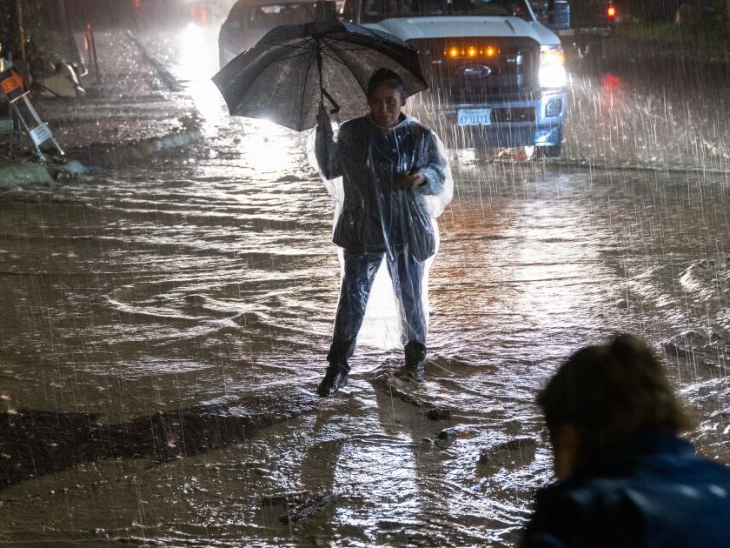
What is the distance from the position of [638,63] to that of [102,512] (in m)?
22.2

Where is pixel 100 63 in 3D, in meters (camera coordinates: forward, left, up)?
(28.31, 6.85, 5.46)

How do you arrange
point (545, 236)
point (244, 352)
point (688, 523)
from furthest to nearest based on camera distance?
point (545, 236)
point (244, 352)
point (688, 523)

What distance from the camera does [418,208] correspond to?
18.5 ft

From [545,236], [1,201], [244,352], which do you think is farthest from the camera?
[1,201]

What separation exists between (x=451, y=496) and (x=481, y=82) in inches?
335

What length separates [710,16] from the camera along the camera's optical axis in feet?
112

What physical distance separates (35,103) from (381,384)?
1543 centimetres

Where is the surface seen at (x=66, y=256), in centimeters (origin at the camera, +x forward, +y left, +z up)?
(892, 243, 15)

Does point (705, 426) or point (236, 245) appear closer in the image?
point (705, 426)

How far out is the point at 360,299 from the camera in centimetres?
570

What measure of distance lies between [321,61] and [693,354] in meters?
2.65

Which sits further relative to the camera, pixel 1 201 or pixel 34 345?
pixel 1 201

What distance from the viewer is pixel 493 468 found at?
186 inches

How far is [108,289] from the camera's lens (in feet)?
26.0

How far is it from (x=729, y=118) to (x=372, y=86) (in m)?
11.2

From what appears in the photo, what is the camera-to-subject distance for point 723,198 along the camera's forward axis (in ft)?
34.0

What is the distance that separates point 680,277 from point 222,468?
413 centimetres

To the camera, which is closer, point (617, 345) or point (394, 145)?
point (617, 345)

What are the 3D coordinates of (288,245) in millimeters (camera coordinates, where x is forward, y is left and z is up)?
(9160, 640, 238)

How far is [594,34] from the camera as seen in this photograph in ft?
92.8

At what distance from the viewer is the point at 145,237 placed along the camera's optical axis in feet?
31.6

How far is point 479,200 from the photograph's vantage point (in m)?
10.9
